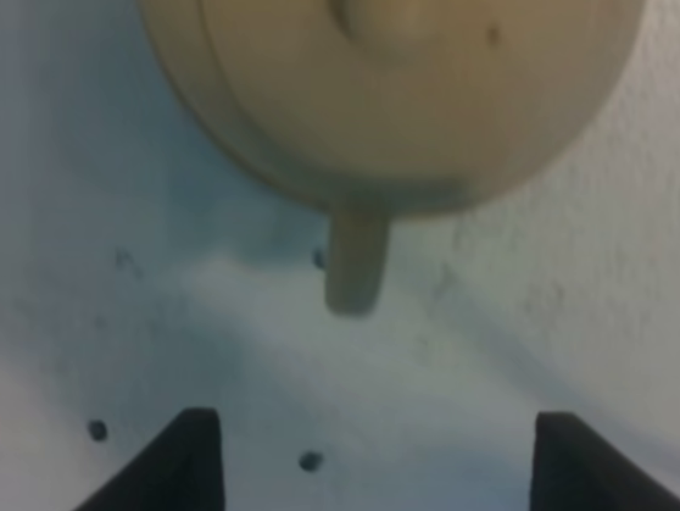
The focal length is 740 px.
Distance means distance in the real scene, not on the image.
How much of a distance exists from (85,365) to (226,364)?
4.2 centimetres

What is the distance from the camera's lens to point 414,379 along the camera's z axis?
0.757 feet

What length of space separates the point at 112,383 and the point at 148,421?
0.69 inches

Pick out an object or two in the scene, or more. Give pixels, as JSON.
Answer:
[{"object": "teapot", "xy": [266, 111]}]

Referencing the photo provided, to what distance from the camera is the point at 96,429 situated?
0.241 meters

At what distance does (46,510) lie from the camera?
0.258 m

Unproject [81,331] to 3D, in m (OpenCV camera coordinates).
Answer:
(-0.077, 0.023, 0.224)

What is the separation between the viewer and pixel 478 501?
0.253m

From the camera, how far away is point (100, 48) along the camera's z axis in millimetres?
185

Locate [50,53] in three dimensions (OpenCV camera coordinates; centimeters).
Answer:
(-7.2, -5.1, 18.7)

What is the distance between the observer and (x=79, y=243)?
0.695ft

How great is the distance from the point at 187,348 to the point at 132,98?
78 millimetres

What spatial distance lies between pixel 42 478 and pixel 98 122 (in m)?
0.127

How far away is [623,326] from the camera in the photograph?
0.222 m

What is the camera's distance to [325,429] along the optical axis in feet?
0.790
